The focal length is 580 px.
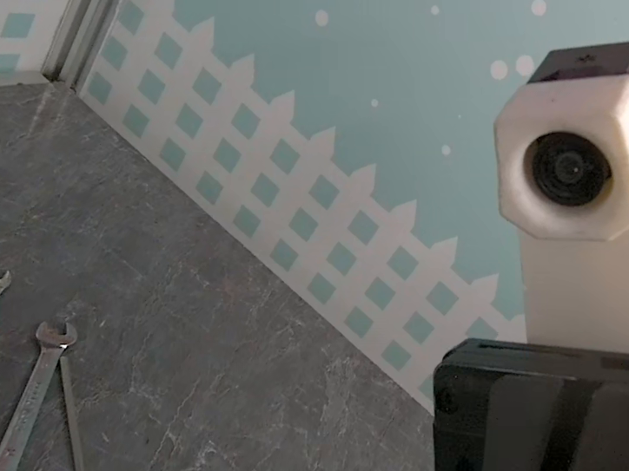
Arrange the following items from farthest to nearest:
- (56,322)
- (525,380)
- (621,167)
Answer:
(56,322), (525,380), (621,167)

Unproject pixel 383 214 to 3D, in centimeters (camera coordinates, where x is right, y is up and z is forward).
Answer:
(8.3, 2.3, 67.4)

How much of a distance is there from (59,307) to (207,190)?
0.267m

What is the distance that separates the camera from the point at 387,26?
0.612 m

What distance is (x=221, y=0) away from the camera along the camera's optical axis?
0.700 m

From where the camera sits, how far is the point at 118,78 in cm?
79.6

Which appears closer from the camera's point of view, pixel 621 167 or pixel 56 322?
pixel 621 167

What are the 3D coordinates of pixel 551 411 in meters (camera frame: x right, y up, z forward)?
(0.057, -0.040, 0.133)

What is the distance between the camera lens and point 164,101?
2.538ft

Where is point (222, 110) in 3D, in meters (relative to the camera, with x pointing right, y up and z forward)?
(-0.098, 0.140, 0.738)

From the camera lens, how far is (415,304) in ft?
2.248

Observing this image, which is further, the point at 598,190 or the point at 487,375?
the point at 487,375

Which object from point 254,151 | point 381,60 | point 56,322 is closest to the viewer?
point 56,322

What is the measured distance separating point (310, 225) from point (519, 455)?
60.2cm

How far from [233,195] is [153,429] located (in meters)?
0.322

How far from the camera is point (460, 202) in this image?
24.54 inches

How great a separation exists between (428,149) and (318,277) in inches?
8.25

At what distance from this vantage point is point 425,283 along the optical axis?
26.44 inches

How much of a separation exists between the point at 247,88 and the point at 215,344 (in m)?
0.283

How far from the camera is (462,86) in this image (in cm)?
58.9

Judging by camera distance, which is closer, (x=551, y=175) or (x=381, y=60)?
(x=551, y=175)

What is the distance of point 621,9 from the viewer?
49.2cm

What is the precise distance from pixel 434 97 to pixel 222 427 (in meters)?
0.356
